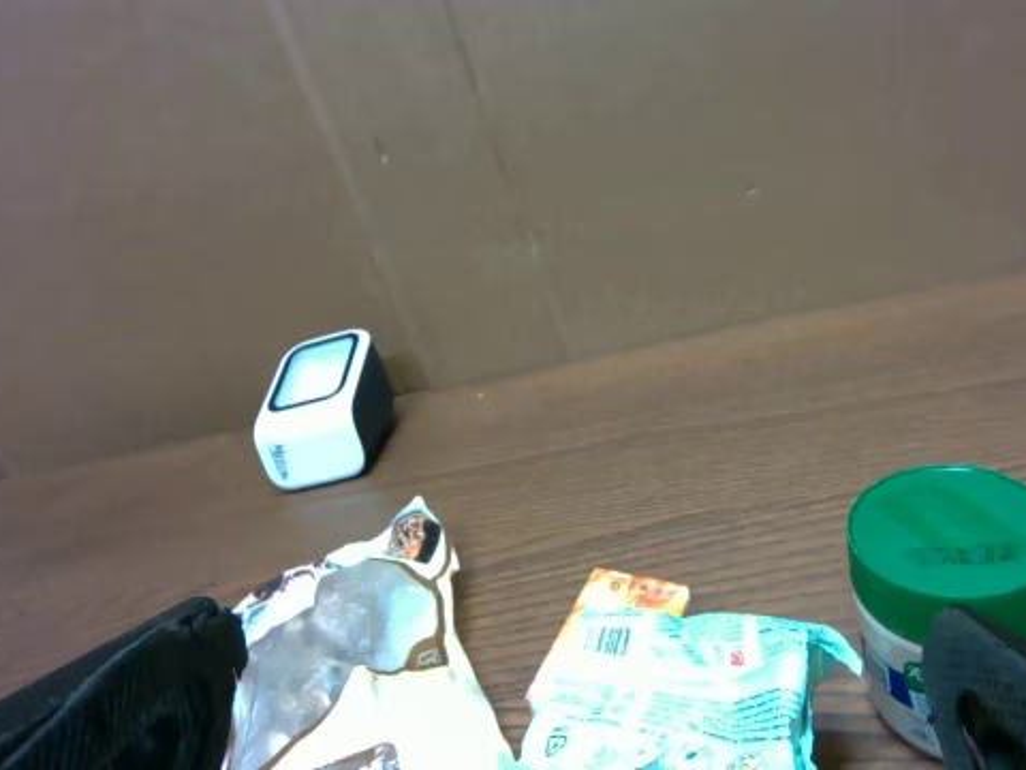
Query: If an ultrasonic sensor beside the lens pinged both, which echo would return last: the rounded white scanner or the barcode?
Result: the rounded white scanner
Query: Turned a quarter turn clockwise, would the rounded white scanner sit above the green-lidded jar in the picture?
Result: yes
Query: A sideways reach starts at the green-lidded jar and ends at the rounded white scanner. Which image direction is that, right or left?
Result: left
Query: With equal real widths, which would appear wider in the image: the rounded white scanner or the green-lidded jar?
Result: the green-lidded jar
